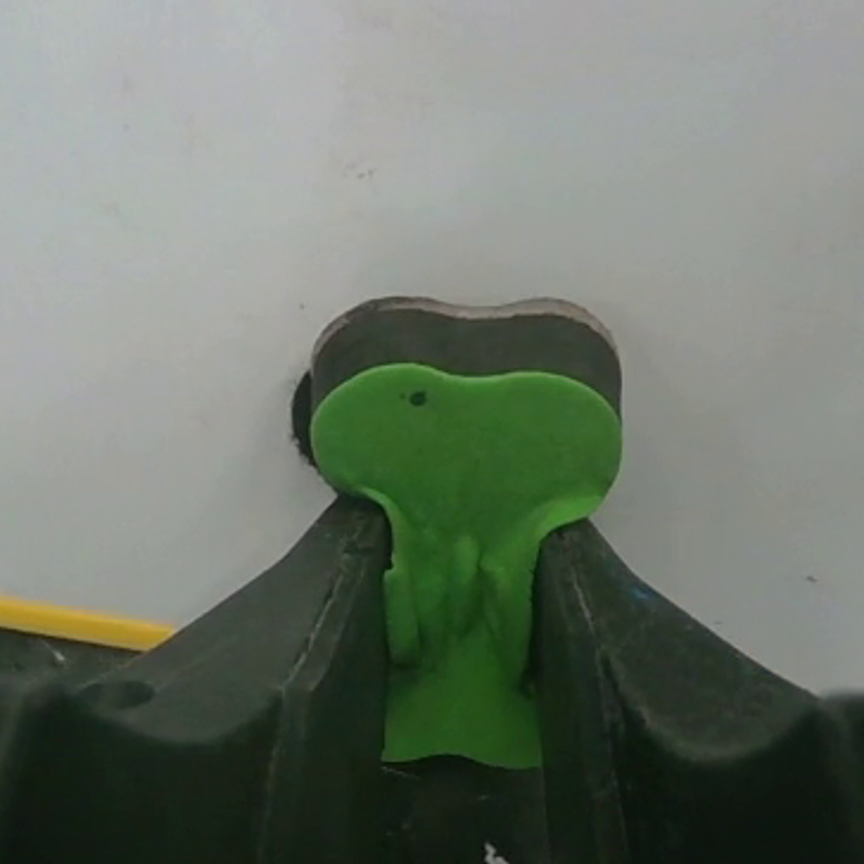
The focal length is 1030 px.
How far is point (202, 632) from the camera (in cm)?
9.1
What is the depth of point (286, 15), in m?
0.12
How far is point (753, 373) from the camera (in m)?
0.15
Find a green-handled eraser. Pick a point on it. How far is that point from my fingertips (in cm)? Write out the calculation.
Where the fingertips would meet: pixel (456, 510), depth ~ 14.9 cm
Green-handled eraser: pixel (466, 430), depth ~ 12.2 cm
Ahead = object depth - fingertip depth = 12.2 - 14.9 = -2.7 cm
Right of the fingertips ~ 0.2 cm
Down from the fingertips ~ -1.3 cm
Straight-line distance = sqrt(ahead**2 + right**2 + down**2) = sqrt((-2.7)**2 + 0.2**2 + (-1.3)**2) = 3.0 cm
